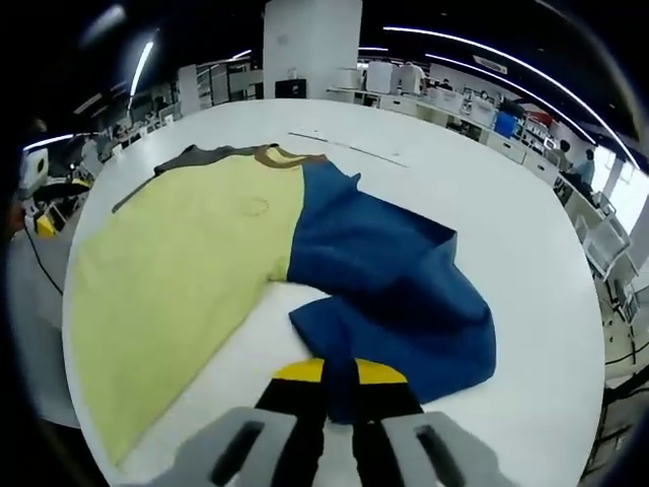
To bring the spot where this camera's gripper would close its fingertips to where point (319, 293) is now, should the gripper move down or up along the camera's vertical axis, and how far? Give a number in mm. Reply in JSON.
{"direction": "up", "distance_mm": 31}

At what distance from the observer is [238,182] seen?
0.825 ft

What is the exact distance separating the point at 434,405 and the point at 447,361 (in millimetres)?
30

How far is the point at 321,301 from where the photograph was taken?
146 mm

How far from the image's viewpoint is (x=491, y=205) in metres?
0.268

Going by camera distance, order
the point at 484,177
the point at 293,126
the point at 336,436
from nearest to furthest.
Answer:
the point at 336,436
the point at 484,177
the point at 293,126

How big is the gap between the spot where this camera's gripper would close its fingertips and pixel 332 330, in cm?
1.7

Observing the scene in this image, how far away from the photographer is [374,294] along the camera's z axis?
0.471 ft

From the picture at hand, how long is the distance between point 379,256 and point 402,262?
1.9 centimetres

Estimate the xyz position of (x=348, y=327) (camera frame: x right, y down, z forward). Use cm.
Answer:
(0.9, 4.3, 13.3)

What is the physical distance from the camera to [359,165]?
30.6cm

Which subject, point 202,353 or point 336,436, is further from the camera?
point 202,353

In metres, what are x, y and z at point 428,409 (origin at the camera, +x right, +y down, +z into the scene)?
(0.058, 0.092, 0.100)

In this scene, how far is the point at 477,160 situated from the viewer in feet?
1.379

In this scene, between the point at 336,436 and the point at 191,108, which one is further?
the point at 191,108

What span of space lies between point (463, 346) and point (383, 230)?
0.123m

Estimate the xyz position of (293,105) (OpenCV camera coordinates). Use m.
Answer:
(-0.189, -0.717, 0.781)

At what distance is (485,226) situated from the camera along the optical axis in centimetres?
22.6

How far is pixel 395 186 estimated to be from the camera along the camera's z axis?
0.886 ft

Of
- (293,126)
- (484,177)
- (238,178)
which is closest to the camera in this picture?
(238,178)

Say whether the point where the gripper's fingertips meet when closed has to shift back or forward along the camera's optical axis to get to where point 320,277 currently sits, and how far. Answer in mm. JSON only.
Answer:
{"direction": "forward", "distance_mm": 29}

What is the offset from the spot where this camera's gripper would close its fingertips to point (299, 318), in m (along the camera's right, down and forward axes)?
(-0.034, -0.017, 0.009)

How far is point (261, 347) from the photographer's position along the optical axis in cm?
12.5

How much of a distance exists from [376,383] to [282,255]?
0.395 feet

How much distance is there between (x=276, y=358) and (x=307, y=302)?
4.6cm

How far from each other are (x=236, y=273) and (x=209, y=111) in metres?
1.590

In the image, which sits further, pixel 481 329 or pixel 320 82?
pixel 320 82
